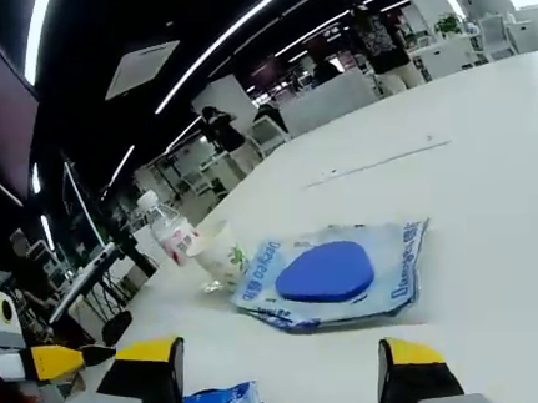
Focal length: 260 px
What's the straight distance from the white paper cup near (214,250) over to the bottle near (175,233)? Report lengths in centimetres. Round it.
Answer: 8
How far off is the white paper cup near (214,250) from whoever took this picture? Report lengths in centimetres. Round it.
Answer: 31
What does the white paper cup near (214,250) measure across? Report lengths in centimetres. Round it.
Answer: 5
Tell me the distance from the camera to the bottle near (175,233). Report lengths in centimetres. Round it.
Answer: 35
